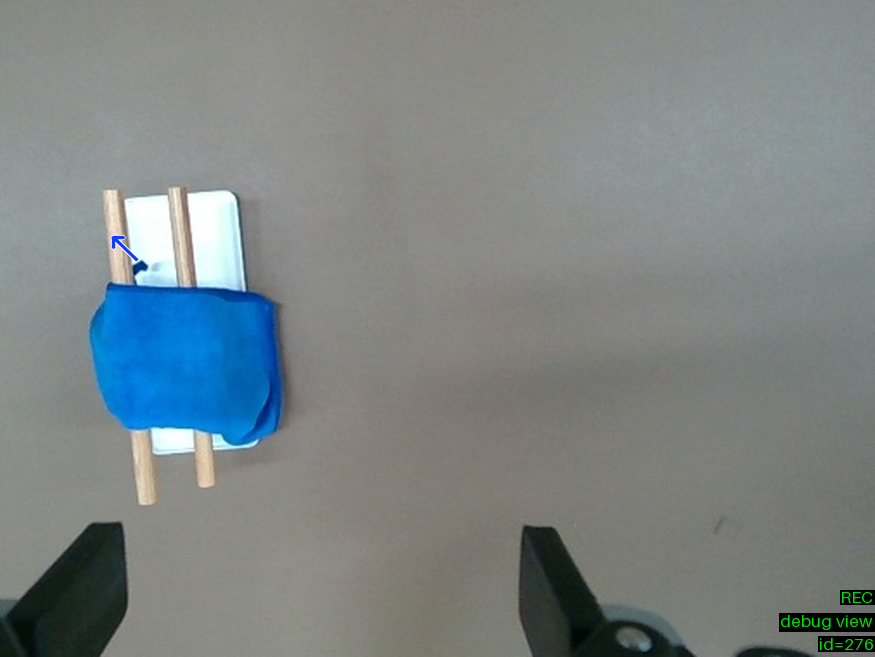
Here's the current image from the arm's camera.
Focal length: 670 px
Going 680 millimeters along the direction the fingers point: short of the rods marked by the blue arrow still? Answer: no
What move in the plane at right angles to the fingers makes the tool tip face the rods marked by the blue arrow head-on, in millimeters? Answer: 175 millimeters left, 89 millimeters up
